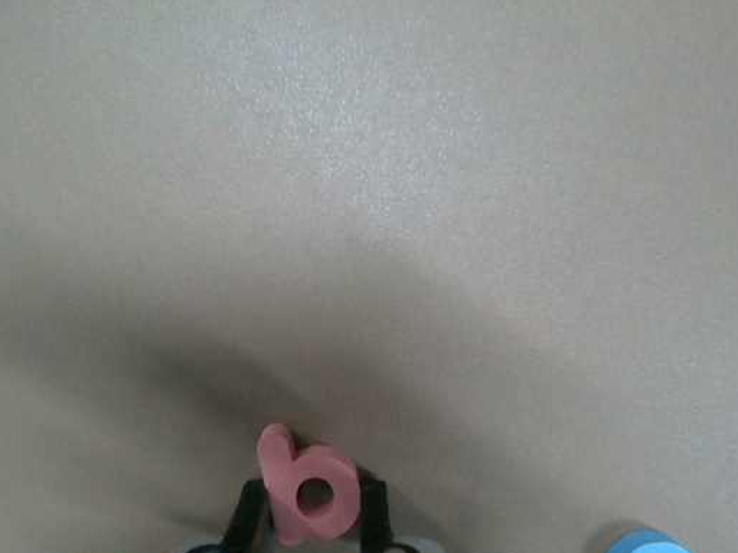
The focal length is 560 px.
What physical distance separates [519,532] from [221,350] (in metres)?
0.101

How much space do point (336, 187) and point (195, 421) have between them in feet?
0.244

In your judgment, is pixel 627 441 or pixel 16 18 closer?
pixel 16 18

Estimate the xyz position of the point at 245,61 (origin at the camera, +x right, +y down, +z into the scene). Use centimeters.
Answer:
(-3.2, -5.5, 14.5)

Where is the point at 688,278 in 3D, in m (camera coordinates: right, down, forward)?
(0.089, 0.001, 0.158)

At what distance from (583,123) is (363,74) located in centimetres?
6.0

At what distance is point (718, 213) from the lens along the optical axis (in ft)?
0.517

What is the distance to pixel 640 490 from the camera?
0.162m

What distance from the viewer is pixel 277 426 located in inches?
5.87

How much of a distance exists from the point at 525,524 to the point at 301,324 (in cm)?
8.7

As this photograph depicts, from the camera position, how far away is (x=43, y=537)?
0.149 metres

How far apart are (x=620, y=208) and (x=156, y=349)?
5.20 inches

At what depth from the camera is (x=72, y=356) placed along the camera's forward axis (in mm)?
147

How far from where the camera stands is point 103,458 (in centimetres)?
14.9

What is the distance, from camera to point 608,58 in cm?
15.2

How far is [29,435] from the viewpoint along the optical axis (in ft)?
0.483

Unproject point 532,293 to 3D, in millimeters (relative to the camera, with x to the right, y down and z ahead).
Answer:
(45, 5, 155)

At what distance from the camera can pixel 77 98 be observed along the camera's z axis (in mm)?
142

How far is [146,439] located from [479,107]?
0.127 metres
